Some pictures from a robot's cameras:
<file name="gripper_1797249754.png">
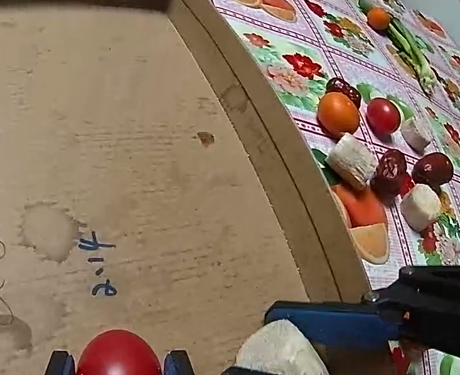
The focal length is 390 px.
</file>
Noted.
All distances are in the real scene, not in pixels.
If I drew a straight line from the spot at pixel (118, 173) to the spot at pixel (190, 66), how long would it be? 11.1 centimetres
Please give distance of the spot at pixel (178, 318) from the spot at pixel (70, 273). 4.9 centimetres
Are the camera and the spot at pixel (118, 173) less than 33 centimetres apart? yes
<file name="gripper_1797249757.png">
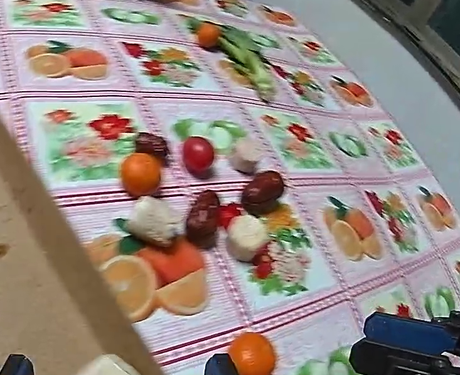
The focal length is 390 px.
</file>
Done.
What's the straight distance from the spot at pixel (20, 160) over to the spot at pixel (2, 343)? 11.7 centimetres
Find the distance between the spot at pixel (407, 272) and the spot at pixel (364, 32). 124.4 centimetres
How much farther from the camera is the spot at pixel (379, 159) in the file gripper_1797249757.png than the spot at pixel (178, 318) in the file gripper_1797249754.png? 41.5 centimetres
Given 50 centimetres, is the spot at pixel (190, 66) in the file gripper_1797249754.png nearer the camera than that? yes
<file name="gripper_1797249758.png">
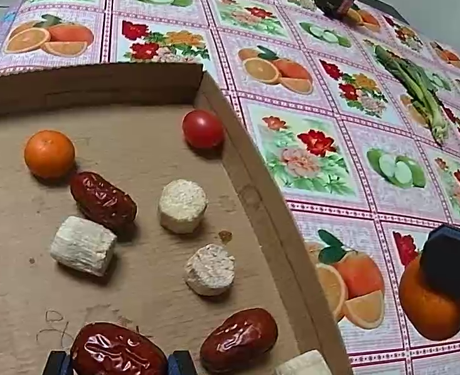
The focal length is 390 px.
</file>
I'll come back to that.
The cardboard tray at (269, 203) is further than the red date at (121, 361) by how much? 17.0 centimetres
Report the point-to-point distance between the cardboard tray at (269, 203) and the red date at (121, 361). 18.5 centimetres
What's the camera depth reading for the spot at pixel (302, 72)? 44.5 centimetres
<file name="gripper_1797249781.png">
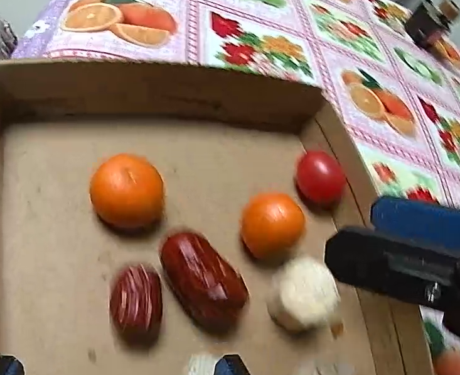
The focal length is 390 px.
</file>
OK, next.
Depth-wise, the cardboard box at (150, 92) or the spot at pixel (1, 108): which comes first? the spot at pixel (1, 108)
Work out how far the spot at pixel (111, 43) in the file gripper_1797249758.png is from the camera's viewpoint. 36.5 centimetres
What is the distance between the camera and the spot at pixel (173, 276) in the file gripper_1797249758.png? 23.5 centimetres
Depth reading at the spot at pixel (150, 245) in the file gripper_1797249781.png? 17.8 centimetres
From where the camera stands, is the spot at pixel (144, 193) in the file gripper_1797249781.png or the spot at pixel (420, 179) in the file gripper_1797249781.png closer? the spot at pixel (144, 193) in the file gripper_1797249781.png
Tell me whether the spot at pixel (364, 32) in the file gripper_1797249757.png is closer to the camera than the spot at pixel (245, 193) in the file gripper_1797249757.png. no
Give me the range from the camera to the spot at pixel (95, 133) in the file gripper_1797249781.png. 20.2 centimetres
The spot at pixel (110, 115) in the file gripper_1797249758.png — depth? 29.9 centimetres
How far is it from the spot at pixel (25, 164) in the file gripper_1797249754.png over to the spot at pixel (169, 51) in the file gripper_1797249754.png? 13.7 centimetres
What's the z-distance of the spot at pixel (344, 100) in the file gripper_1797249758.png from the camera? 44.0 centimetres
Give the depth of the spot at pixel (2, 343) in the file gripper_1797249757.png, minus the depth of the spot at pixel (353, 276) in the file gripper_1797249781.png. 4.8 centimetres
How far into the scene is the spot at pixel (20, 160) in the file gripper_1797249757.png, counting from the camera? 22.3 centimetres
